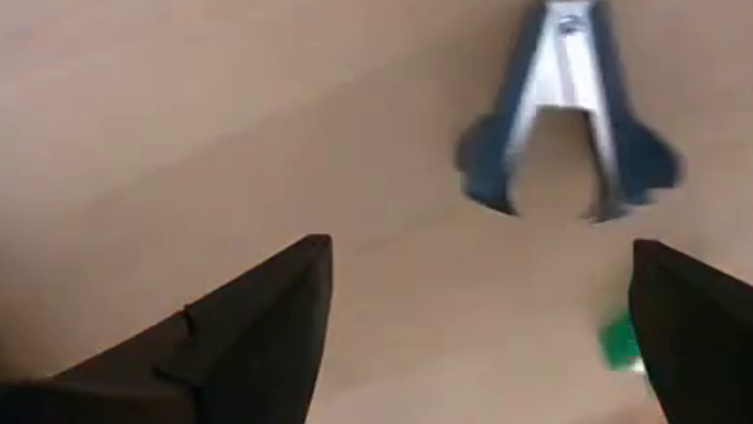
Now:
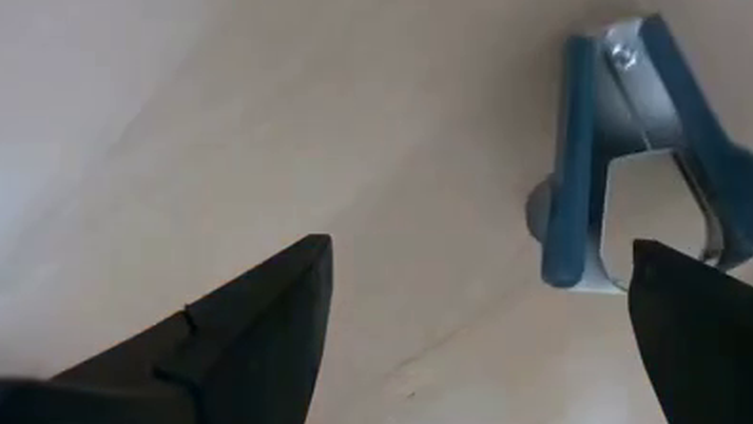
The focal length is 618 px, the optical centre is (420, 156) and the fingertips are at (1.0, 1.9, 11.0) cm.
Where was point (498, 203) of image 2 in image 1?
[430, 134]
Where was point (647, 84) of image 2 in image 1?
[583, 56]
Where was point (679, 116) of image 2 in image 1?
[599, 83]
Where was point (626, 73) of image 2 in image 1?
[571, 42]
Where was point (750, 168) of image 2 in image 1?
[645, 139]
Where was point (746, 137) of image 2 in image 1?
[649, 116]
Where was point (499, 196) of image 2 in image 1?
[431, 128]
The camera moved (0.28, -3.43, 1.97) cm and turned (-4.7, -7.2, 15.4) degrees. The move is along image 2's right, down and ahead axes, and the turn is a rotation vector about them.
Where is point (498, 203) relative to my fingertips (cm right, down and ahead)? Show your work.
Same point in image 1: (430, 134)
Lens distortion: small
With the camera's turn undone = (430, 134) rotated by (4.7, 7.2, -15.4) degrees = (494, 71)
Shift in y = 71 - 203 = -132 px
Pixels from centre = 71 - 156 = -85 px
Depth = (focal length × move down - pixels from centre × move ahead) / shift = (618 × (-3.43) - (-85) × 1.97) / (-132) = (-2119.74 - (-167.45)) / (-132) = -1952.29 / (-132) = 14.8 cm
Right of the camera = (x - centre x) × depth / focal length = (498 - 420) × 14.8 / 618 = 1.9 cm
Down from the camera = (y - centre y) × depth / focal length = (203 - 156) × 14.8 / 618 = 1.1 cm
Offset = (right, down, depth) - fingertips = (1.9, 1.1, 14.8) - (1.0, 1.9, 11.0) = (0.9, -0.8, 3.8) cm
Between the fingers? no
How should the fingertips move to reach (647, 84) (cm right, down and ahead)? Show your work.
Same point in image 1: (583, 56)
Lens distortion: small
With the camera's turn undone = (583, 56) rotated by (4.7, 7.2, -15.4) degrees = (631, -55)
Shift in y = -55 - 84 = -139 px
Pixels from centre = -55 - 156 = -211 px
Depth = (focal length × move down - pixels from centre × move ahead) / shift = (618 × (-3.43) - (-211) × 1.97) / (-139) = (-2119.74 - (-415.67)) / (-139) = -1704.07 / (-139) = 12.3 cm
Right of the camera = (x - centre x) × depth / focal length = (647 - 420) × 12.3 / 618 = 4.5 cm
Down from the camera = (y - centre y) × depth / focal length = (84 - 156) × 12.3 / 618 = -1.4 cm
Offset = (right, down, depth) - fingertips = (4.5, -1.4, 12.3) - (1.0, 1.9, 11.0) = (3.5, -3.3, 1.3) cm
Between the fingers? no
